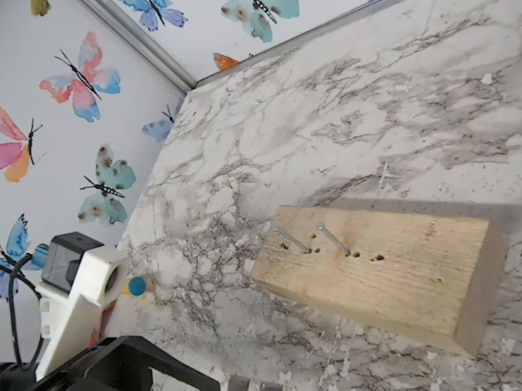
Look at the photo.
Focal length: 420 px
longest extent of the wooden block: 19 centimetres.
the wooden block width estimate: 8 centimetres.
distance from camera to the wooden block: 29 centimetres.
